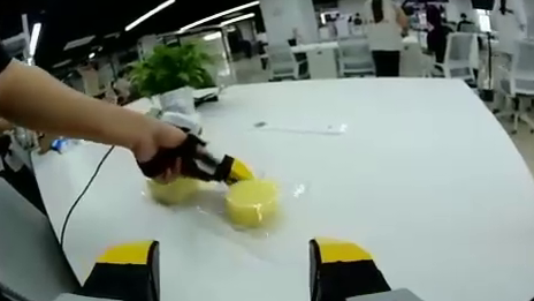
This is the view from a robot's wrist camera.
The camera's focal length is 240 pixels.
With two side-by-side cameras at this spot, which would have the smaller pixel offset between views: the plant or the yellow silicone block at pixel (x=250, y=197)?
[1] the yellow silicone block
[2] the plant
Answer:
2
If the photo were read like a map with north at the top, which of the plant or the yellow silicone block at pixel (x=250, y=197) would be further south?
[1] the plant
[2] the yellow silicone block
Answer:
2
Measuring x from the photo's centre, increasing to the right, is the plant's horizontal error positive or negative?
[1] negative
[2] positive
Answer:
1
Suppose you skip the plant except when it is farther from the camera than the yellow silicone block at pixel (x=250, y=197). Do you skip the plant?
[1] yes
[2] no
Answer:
2
